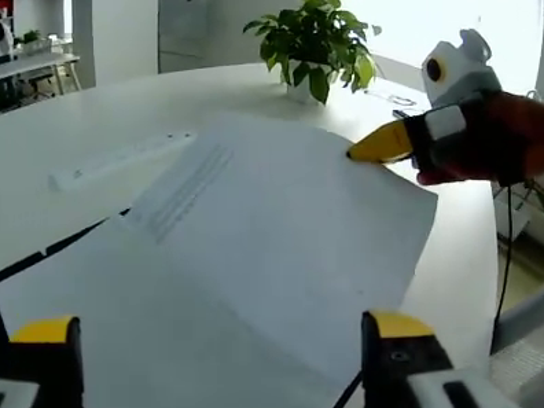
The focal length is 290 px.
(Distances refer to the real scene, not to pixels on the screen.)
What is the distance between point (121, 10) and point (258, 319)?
2.882 m

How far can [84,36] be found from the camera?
1.947 m

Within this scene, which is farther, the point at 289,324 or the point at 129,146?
the point at 129,146

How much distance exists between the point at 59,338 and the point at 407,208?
21.9cm

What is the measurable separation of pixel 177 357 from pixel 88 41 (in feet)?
9.360

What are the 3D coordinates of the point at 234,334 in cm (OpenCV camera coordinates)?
(-2.7, 10.7, 22.0)

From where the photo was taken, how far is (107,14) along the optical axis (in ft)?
6.150

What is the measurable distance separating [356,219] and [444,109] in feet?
0.360

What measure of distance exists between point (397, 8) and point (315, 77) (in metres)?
1.855

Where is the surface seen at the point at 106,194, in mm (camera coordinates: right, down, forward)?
(-225, -11, 350)

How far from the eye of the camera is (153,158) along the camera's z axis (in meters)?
0.446

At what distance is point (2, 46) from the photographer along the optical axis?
86.02 inches

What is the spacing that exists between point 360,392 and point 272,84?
1.001 m

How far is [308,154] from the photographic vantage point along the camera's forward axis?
23.4 centimetres

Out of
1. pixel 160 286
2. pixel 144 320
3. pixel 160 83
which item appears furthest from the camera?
pixel 160 83

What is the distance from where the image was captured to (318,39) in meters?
0.688

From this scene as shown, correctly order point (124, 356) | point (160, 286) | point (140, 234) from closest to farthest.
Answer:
point (124, 356) → point (160, 286) → point (140, 234)

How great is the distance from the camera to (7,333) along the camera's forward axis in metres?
0.159

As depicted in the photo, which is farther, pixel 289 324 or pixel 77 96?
pixel 77 96

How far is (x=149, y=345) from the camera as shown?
197 millimetres

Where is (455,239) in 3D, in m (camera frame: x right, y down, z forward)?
(0.284, 0.057, 0.378)

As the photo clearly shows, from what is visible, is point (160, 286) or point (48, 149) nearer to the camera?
point (160, 286)

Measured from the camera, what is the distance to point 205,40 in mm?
2807
